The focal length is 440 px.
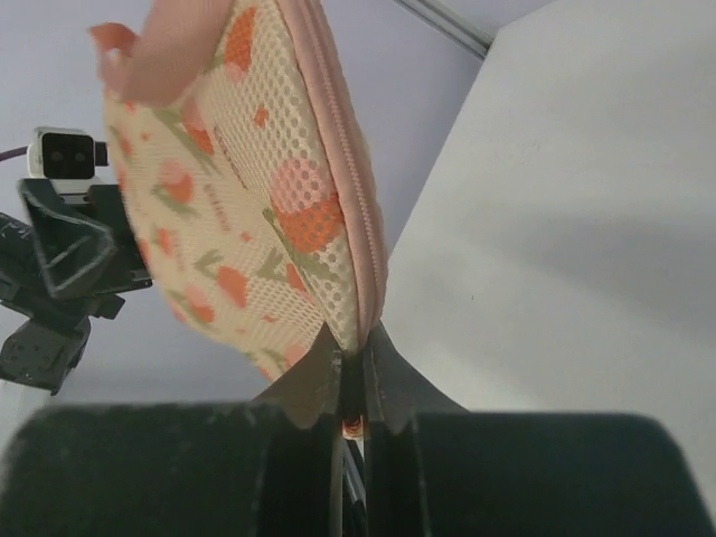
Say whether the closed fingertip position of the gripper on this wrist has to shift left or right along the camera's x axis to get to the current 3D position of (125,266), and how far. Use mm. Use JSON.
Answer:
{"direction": "left", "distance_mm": 199}

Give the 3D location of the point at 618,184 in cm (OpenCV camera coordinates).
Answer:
(23.3, -8.1, 38.9)

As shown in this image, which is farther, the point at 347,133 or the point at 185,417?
the point at 347,133

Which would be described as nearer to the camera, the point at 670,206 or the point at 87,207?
the point at 670,206

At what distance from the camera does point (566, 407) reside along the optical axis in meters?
0.349

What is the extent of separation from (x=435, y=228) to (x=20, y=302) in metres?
0.526

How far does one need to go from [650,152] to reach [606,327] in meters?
0.158

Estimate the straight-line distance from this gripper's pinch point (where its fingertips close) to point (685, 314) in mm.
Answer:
267

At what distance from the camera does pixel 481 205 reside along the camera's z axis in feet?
1.918

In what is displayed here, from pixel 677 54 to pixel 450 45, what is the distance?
1.593 ft

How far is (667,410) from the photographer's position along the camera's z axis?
0.924ft

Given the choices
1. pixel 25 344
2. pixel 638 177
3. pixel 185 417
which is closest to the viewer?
pixel 185 417

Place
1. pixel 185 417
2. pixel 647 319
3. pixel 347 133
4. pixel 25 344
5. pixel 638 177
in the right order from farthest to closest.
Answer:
pixel 25 344, pixel 638 177, pixel 647 319, pixel 347 133, pixel 185 417

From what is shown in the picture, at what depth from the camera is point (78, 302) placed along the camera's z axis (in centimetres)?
43.0

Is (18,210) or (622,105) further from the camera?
(18,210)

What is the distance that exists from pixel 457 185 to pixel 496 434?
0.674 metres

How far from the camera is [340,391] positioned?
87mm

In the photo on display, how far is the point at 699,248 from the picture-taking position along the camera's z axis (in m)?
0.303

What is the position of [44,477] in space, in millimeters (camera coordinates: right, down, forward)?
(-22, 14, 30)

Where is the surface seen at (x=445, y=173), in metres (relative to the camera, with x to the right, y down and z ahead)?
(0.144, -0.168, 0.727)

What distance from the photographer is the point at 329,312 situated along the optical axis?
0.114m

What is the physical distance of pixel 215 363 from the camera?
2.728ft

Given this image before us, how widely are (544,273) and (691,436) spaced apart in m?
0.194

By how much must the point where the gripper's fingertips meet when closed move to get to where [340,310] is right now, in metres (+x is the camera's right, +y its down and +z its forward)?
(-0.003, -0.008, -0.038)

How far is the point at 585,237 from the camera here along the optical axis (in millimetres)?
399

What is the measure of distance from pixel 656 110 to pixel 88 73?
719 mm

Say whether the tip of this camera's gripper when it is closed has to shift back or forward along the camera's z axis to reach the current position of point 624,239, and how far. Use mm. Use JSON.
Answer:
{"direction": "forward", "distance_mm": 211}
